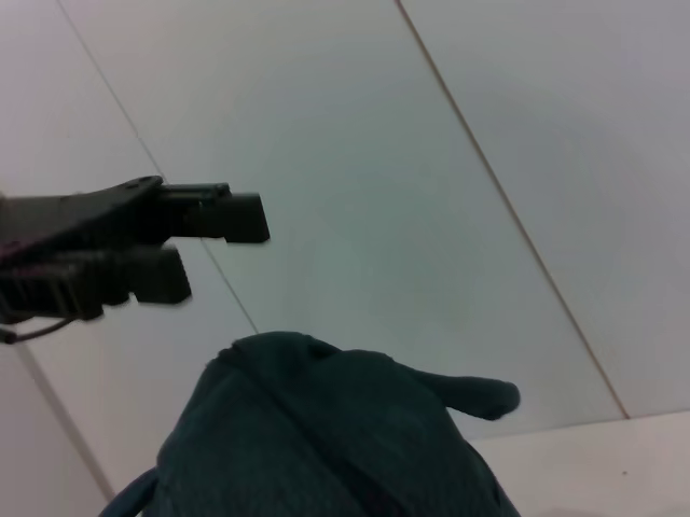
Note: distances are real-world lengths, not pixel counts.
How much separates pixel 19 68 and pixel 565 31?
68.9cm

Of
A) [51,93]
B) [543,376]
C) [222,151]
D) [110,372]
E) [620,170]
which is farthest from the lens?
[110,372]

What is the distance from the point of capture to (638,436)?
477mm

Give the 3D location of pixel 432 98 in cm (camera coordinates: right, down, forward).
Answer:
(6.0, -11.9, 48.1)

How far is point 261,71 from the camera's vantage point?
572 mm

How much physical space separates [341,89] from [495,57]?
136 millimetres

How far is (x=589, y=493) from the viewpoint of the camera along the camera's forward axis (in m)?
0.46

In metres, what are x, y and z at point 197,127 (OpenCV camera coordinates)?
(-0.154, -0.133, 0.654)

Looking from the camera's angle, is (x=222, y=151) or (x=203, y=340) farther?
(x=203, y=340)

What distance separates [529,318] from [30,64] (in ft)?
2.18

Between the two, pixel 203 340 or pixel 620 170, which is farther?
pixel 203 340

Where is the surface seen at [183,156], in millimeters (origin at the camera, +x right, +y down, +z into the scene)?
(-176, -109, 686)

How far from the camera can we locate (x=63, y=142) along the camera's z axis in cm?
82.6

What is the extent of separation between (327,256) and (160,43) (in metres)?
0.26

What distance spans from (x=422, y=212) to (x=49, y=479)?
1.05 m

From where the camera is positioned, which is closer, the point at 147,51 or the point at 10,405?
the point at 147,51

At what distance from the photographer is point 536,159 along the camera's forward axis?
1.486ft

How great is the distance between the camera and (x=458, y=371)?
576mm

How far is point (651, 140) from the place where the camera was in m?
0.40

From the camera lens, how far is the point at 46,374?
1201 mm

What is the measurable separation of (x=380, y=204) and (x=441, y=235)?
0.06 meters

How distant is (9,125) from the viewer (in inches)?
35.32

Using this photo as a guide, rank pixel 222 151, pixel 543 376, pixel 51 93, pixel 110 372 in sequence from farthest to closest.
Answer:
pixel 110 372 > pixel 51 93 > pixel 222 151 > pixel 543 376
